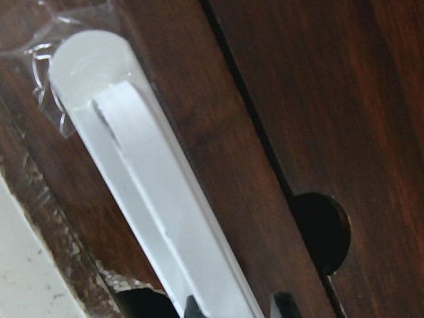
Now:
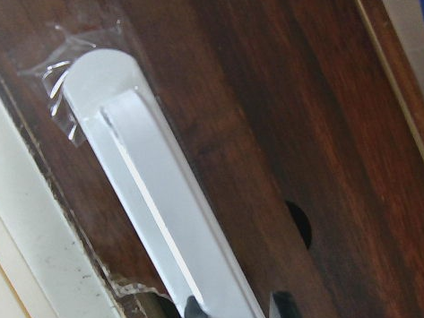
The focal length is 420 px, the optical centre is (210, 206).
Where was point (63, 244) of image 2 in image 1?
[25, 255]
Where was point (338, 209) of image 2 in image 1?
[385, 204]
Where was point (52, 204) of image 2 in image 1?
[8, 200]
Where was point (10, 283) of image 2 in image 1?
out of view
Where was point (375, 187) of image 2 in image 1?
out of view
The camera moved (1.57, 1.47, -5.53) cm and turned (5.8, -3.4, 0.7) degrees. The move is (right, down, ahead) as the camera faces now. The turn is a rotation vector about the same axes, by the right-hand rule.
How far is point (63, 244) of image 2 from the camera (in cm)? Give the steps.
Same point in image 1: (25, 255)
Lens distortion: small
Corrected for the turn = (25, 255) rotated by (-5.8, 3.4, -0.7) degrees = (52, 299)
Shift in y = 299 - 244 = 55 px
Pixels from centre = 299 - 206 = 93 px
Depth = (focal length × move down - pixels from centre × move ahead) / shift = (420 × 1.47 - 93 × (-5.53)) / 55 = (617.4 - (-514.29)) / 55 = 1131.69 / 55 = 20.6 cm
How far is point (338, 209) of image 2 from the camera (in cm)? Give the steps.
Same point in image 1: (385, 204)
Lens distortion: small
Corrected for the turn = (385, 204) rotated by (-5.8, 3.4, -0.7) degrees = (416, 245)
Shift in x = 416 - 338 = 78 px
Pixels from centre = 416 - 210 = 206 px
Depth = (focal length × move right - pixels from centre × move ahead) / shift = (420 × 1.57 - 206 × (-5.53)) / 78 = (659.4 - (-1139.18)) / 78 = 1798.58 / 78 = 23.1 cm
